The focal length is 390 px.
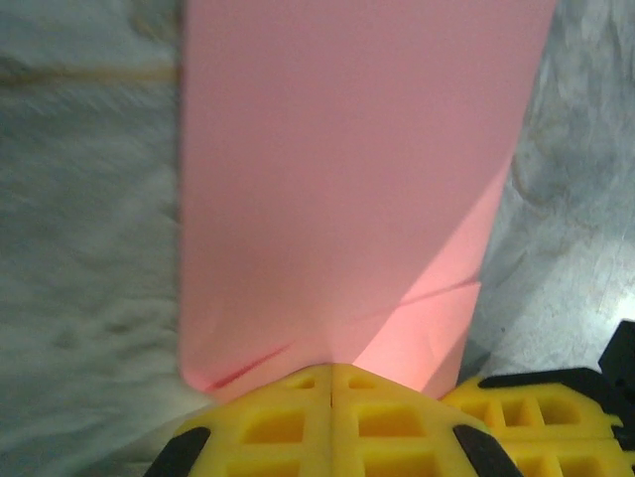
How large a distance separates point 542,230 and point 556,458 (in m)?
0.09

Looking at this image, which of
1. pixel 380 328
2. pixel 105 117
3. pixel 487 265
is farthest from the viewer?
pixel 487 265

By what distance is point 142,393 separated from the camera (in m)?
0.06

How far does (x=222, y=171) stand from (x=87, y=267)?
2.3cm

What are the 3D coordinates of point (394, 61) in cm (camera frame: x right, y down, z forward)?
(1.4, -3.5, 7.7)

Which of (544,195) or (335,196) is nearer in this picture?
(335,196)

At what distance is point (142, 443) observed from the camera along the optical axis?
0.07 meters

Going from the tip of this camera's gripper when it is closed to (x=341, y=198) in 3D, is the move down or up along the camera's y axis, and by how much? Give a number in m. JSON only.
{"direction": "up", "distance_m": 0.043}

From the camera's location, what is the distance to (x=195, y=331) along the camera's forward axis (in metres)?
0.07

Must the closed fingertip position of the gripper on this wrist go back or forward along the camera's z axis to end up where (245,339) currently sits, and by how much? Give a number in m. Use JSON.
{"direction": "back", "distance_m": 0.020}

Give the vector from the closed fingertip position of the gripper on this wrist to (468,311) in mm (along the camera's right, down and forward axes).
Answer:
(50, -10, 42)

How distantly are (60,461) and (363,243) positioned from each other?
0.07 meters

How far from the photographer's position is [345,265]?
8.6 cm

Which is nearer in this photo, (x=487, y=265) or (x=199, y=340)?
(x=199, y=340)

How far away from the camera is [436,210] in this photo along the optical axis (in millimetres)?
103

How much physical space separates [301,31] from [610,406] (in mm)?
136

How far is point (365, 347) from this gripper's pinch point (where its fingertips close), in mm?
14

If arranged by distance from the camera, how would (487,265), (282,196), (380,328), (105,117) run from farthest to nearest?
(487,265) → (380,328) → (282,196) → (105,117)

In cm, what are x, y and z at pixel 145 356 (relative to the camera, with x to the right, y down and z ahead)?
(-2.8, 1.8, 6.1)

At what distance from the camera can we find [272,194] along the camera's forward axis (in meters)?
0.07

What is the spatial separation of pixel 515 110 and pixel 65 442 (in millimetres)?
132

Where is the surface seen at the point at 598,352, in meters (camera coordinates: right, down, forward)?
(0.269, 0.110, 0.374)

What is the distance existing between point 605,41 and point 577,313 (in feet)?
0.59

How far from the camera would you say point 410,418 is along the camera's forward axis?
69 millimetres

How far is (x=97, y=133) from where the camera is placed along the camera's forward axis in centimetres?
4.8

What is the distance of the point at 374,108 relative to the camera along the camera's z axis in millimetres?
77

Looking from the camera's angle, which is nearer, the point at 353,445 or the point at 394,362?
the point at 353,445
